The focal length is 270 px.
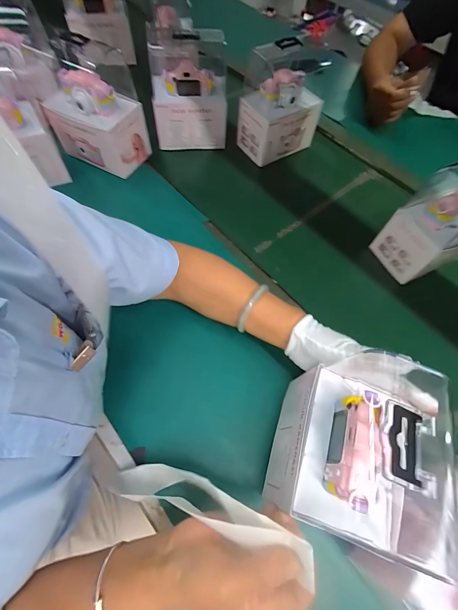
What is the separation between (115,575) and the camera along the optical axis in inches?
9.47

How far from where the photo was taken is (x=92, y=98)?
465 mm

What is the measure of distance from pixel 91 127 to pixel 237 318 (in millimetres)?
419

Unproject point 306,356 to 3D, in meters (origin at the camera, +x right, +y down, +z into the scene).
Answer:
(0.091, 0.061, 0.321)

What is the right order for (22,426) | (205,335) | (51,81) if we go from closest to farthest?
(22,426), (205,335), (51,81)

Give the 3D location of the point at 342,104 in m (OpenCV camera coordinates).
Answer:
(0.308, -0.545, 0.743)

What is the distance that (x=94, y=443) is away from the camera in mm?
342

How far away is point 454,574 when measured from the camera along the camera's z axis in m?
0.232

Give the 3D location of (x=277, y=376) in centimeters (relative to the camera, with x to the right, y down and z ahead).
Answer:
(7.2, 10.6, 40.8)

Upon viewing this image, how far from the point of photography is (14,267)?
190 millimetres

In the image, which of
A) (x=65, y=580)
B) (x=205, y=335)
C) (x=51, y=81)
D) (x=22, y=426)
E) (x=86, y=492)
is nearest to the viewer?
(x=22, y=426)

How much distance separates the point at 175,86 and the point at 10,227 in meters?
0.534

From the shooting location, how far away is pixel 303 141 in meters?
0.634

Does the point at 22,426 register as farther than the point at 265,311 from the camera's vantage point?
No

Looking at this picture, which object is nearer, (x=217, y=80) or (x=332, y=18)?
(x=217, y=80)

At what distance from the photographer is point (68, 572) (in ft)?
0.854

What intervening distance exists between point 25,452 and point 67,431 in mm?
50

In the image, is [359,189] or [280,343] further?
[359,189]

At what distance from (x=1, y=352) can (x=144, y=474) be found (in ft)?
0.776

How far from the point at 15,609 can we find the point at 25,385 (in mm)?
210

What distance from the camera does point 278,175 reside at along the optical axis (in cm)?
63.2

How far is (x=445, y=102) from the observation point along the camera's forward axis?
90.1 cm

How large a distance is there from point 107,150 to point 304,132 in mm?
420
